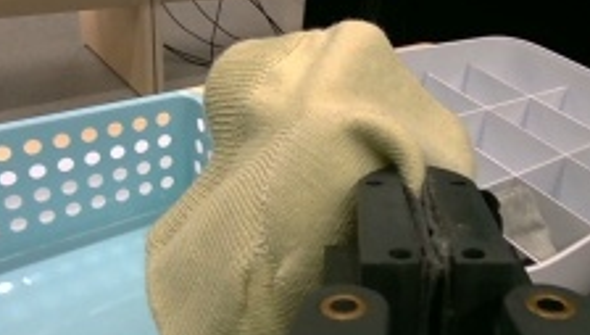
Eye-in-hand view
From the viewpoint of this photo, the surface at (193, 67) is 200.7 cm away.
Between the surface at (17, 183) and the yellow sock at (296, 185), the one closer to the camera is the yellow sock at (296, 185).
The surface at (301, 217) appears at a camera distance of 11.2 cm.
